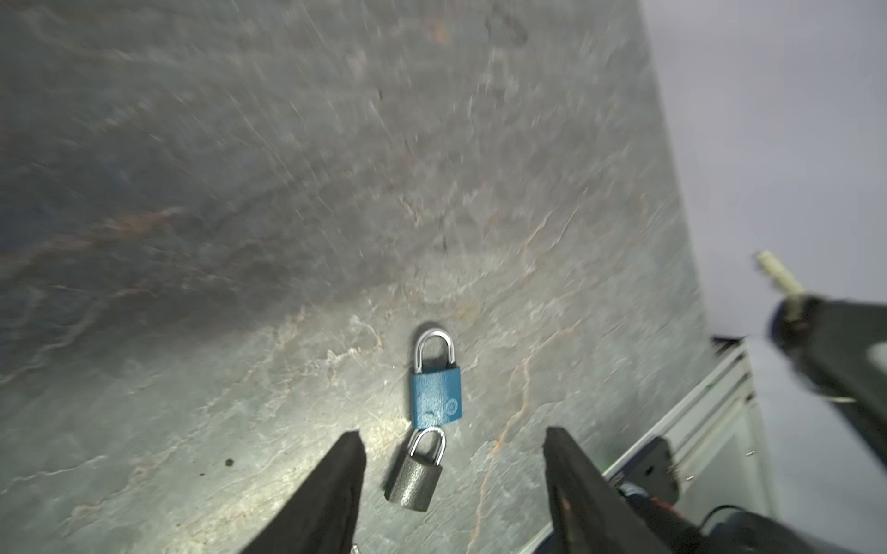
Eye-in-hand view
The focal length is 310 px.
Judging by the image, which way, down or up, should the small grey padlock at x=411, y=487 go to reach the blue padlock at x=435, y=385?
up
From the camera's viewpoint, is the gripper to the left of the small grey padlock at x=411, y=487?
No.
Will moving the gripper forward by 3.2 centimeters undershoot the small grey padlock at x=411, y=487 at the fingertips?
Yes.
